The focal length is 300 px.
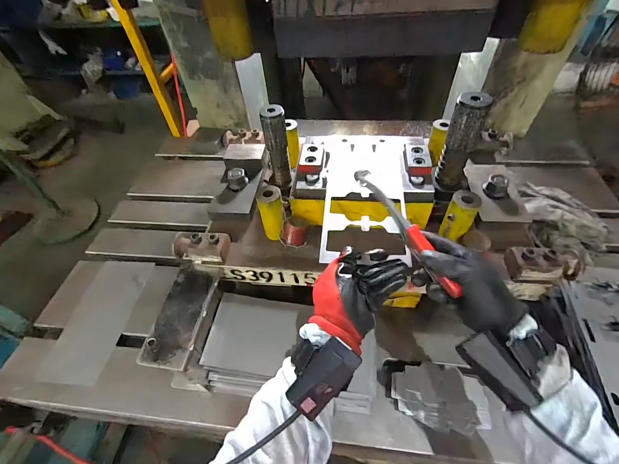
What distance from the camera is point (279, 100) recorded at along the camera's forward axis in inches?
80.12

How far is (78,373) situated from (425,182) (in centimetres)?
71.2

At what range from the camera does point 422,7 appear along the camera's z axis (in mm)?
302

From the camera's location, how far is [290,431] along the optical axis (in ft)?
0.924

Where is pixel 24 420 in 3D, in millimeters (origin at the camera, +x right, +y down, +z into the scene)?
(-532, 353, 569)

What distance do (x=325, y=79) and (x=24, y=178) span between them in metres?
2.125

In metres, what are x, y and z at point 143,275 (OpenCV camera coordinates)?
(-0.362, 0.095, 0.663)

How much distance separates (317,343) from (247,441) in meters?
0.107

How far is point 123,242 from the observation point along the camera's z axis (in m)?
0.747

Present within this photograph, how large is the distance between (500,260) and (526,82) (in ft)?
1.947

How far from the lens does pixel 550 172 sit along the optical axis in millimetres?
825

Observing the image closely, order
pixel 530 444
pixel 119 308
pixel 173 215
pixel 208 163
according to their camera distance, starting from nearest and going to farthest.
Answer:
pixel 530 444 < pixel 119 308 < pixel 173 215 < pixel 208 163

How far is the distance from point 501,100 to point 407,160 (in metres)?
0.552

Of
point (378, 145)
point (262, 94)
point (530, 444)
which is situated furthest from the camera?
point (262, 94)

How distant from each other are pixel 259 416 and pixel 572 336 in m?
0.502

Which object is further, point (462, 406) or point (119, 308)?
point (119, 308)

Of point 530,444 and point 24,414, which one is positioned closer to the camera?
point 530,444

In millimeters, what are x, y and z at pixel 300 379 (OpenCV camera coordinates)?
(-8, 134, 276)

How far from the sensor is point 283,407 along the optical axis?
11.32 inches

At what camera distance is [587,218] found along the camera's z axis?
0.639 meters

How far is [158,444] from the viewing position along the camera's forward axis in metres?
1.245

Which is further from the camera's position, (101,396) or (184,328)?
(101,396)

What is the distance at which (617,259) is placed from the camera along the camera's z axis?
0.635 meters
